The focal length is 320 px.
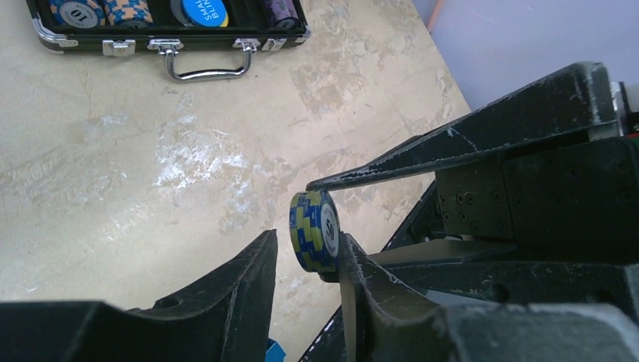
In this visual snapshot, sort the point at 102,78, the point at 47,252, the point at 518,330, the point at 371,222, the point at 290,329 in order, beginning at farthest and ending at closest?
the point at 371,222
the point at 290,329
the point at 102,78
the point at 47,252
the point at 518,330

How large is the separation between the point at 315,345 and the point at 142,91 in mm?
364

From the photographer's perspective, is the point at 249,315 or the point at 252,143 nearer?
the point at 249,315

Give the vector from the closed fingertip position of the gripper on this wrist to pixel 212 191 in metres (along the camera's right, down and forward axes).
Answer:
(-0.121, -0.015, 0.225)

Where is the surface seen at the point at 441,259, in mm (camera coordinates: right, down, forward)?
(50, 32, 137)

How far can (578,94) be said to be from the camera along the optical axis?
0.332 feet

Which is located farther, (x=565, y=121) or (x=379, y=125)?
(x=379, y=125)

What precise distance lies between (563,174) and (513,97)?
32 mm

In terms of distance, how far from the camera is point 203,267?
0.354 meters

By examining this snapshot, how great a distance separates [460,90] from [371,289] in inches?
30.39

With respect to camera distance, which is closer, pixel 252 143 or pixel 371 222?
pixel 252 143

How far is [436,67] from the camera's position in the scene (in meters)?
0.685

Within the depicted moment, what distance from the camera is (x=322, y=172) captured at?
46.7 centimetres

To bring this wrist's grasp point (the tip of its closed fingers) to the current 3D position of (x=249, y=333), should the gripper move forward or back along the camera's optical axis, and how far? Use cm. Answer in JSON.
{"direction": "back", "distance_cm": 5.3}

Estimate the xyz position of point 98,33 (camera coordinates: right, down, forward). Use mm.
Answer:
(-212, -141, 300)

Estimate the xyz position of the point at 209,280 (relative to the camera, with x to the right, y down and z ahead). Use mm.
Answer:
(-31, 26, 87)

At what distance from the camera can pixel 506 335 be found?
0.032 metres

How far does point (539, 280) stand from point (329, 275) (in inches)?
3.40

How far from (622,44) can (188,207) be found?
0.724m

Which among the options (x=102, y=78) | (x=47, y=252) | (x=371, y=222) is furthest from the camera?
(x=371, y=222)

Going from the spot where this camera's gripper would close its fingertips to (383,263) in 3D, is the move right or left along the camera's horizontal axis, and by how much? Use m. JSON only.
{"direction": "right", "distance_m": 0.035}

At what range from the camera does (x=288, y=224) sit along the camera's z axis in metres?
0.421

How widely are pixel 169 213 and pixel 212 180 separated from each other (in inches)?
2.33

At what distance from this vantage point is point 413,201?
568 mm

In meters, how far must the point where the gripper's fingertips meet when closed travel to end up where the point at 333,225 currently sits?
0.015

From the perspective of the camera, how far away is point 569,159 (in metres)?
0.108

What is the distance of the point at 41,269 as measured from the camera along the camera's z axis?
277 millimetres
